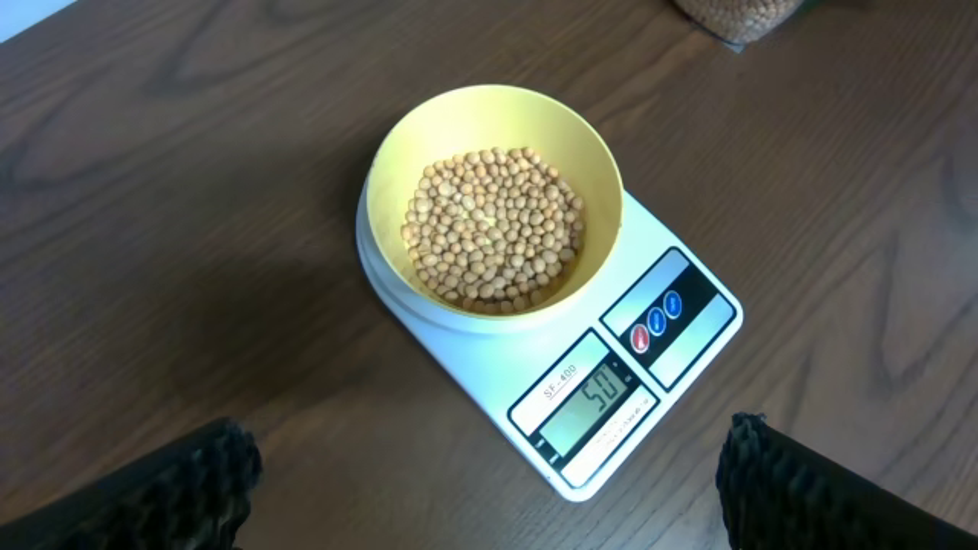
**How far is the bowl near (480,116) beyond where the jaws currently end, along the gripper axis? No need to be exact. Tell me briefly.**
About 208 millimetres.

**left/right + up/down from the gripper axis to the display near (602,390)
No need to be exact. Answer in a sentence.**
You'd move 60 millimetres right and 103 millimetres down.

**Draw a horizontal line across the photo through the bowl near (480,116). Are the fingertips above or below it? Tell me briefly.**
The fingertips appear below the bowl near (480,116) in the photo.

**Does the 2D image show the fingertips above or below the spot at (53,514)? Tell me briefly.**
The fingertips appear above the spot at (53,514) in the 2D image.

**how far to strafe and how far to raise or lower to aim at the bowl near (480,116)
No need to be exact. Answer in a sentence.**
Go 7 millimetres left and 32 millimetres up.

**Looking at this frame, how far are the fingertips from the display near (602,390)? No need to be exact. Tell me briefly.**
Something like 188 millimetres.

